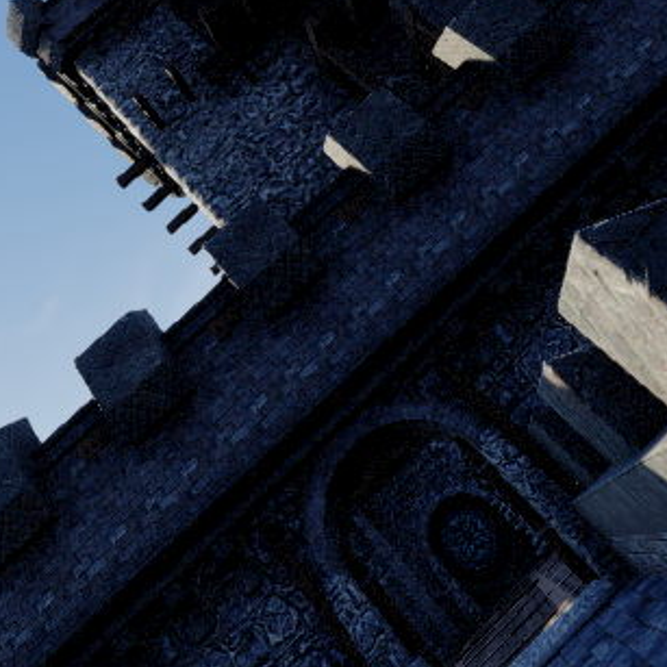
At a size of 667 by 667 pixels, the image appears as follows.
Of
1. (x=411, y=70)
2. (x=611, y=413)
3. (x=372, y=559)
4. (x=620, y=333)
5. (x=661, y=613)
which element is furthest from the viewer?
(x=372, y=559)

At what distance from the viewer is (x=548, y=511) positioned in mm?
10777

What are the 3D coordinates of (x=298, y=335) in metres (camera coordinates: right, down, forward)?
(-0.63, -0.06, 11.81)

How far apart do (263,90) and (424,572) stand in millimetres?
18718

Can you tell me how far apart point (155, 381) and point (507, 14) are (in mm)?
8906

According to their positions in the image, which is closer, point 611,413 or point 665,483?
point 665,483

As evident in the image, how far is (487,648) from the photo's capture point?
18235 millimetres

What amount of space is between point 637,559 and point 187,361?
701 cm

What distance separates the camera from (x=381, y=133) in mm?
11869

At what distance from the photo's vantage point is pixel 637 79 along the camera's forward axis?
38.5 feet

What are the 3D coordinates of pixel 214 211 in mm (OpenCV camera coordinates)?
(-3337, -3435, 18675)

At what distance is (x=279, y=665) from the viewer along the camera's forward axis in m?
11.2

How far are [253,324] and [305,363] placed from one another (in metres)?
1.16

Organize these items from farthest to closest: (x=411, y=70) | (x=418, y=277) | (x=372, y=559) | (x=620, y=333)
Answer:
(x=372, y=559)
(x=411, y=70)
(x=418, y=277)
(x=620, y=333)

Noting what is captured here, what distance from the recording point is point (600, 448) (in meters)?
7.37

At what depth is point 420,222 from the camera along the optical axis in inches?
468

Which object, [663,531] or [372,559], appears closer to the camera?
[663,531]

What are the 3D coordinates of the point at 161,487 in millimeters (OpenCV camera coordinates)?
(-2813, 2353, 11642)

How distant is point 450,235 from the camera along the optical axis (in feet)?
38.5

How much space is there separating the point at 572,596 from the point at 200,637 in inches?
244

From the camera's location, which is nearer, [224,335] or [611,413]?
[611,413]

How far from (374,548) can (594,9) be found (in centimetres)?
2180

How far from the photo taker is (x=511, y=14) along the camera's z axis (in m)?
12.0
